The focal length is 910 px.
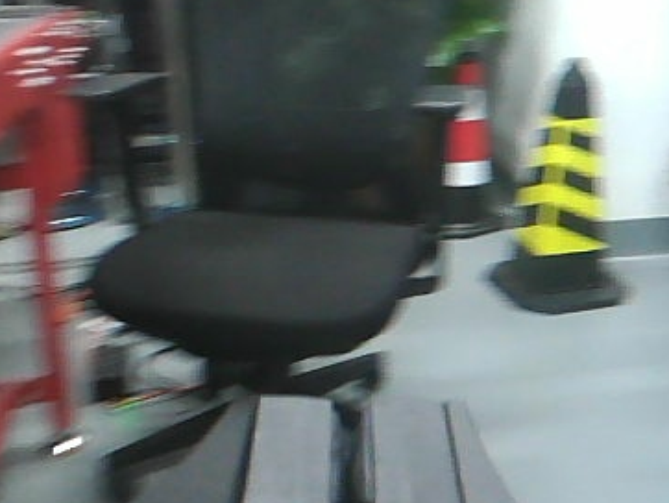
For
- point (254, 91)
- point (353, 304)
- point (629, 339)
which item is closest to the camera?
point (353, 304)

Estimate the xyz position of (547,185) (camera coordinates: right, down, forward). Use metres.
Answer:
(0.525, -0.162, 2.249)

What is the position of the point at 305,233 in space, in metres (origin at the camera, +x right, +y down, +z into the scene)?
(-0.048, -0.030, 1.527)

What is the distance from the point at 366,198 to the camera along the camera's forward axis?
1659 mm

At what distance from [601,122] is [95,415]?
152.1cm

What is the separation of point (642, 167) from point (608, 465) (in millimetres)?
1118

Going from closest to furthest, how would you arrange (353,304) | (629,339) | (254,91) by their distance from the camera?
(353,304)
(254,91)
(629,339)

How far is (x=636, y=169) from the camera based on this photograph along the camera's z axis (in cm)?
251.8

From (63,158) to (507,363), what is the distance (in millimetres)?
1037

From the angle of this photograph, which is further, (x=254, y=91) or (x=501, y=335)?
(x=501, y=335)

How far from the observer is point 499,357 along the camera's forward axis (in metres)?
2.04

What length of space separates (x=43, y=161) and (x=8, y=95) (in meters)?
0.31

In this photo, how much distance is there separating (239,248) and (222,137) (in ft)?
0.92

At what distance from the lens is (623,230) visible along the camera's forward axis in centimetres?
256.9

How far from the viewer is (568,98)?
2.20m

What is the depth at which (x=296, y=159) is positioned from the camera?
64.65 inches

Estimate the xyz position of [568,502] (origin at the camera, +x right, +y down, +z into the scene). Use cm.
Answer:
(39.8, 42.6, 155.3)

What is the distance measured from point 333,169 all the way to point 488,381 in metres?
0.62

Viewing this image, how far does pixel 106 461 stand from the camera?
1619 mm

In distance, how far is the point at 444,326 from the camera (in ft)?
7.24

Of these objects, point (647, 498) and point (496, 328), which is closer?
point (647, 498)

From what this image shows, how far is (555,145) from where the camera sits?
2221mm

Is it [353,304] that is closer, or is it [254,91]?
[353,304]
